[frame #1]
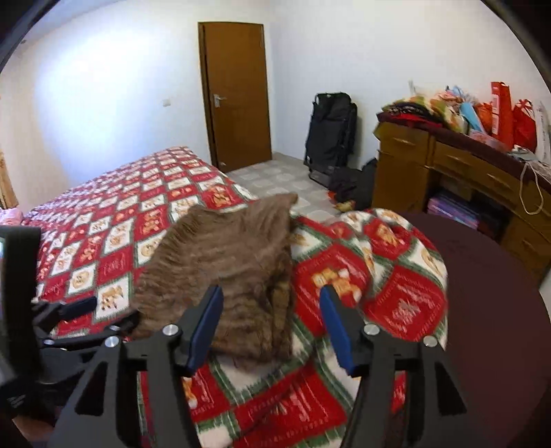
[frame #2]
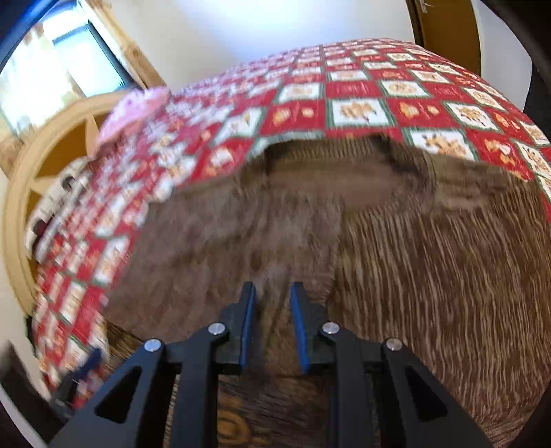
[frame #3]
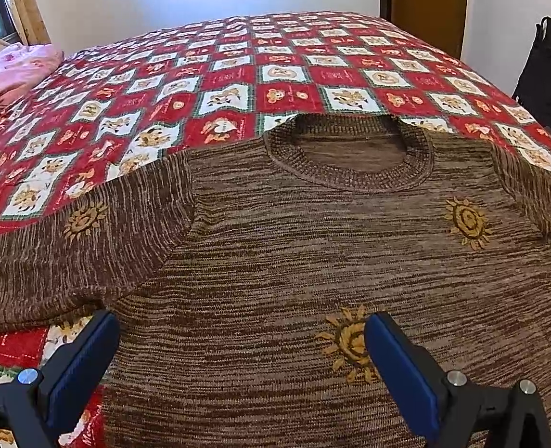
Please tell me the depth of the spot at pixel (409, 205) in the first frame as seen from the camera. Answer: 88.3cm
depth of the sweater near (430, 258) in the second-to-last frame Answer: 9.6cm
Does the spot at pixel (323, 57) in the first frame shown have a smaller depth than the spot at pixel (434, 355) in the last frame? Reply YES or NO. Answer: NO
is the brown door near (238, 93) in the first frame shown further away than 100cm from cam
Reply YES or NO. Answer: YES
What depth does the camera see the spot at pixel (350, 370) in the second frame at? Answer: 5.1cm
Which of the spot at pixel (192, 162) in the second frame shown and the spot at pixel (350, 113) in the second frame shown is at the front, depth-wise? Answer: The spot at pixel (350, 113) in the second frame shown
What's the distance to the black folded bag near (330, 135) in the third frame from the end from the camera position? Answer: 162.5cm
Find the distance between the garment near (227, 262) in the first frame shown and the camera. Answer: 20.6cm
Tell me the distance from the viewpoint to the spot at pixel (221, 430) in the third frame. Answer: 13.5cm
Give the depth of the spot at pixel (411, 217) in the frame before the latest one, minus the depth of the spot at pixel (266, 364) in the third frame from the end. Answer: -3.0cm
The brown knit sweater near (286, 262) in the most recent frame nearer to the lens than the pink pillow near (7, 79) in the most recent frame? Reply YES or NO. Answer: YES
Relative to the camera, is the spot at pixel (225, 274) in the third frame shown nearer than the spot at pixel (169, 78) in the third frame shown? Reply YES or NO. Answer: YES
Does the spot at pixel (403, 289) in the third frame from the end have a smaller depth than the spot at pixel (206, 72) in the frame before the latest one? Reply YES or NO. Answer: YES
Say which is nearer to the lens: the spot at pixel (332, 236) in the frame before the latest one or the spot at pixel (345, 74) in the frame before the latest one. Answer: The spot at pixel (332, 236) in the frame before the latest one
